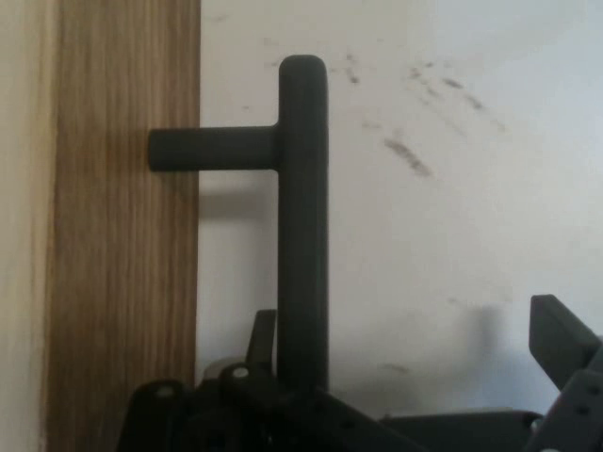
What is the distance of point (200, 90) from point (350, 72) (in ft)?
0.22

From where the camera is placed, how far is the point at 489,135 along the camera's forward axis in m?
0.23

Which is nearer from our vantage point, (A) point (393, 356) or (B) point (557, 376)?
(B) point (557, 376)

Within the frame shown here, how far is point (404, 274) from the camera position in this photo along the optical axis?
0.23 meters

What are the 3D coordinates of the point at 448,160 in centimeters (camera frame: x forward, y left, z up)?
(23.5, -6.0, 2.7)

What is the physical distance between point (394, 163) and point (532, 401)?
108 mm

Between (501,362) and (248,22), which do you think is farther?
(248,22)

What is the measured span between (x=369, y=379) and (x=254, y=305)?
0.06 meters

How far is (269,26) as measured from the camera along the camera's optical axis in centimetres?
25.0

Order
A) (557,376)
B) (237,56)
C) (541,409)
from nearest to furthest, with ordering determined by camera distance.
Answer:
1. (557,376)
2. (541,409)
3. (237,56)

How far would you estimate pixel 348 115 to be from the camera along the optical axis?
0.793ft

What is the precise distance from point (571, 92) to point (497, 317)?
9.5cm

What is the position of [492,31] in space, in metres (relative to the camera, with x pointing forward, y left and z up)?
(0.238, -0.079, 0.080)

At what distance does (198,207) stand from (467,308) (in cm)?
11.8

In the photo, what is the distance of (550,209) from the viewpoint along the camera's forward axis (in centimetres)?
22.8

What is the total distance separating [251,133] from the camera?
0.508 feet

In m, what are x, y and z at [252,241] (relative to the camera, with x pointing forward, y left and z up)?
(0.241, 0.021, -0.007)

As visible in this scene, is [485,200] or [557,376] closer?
[557,376]

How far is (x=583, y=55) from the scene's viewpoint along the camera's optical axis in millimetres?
232

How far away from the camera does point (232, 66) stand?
0.25 meters

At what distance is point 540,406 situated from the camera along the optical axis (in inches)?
8.72

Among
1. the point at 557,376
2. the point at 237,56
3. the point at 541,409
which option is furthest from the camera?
the point at 237,56

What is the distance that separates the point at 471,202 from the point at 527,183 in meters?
0.02
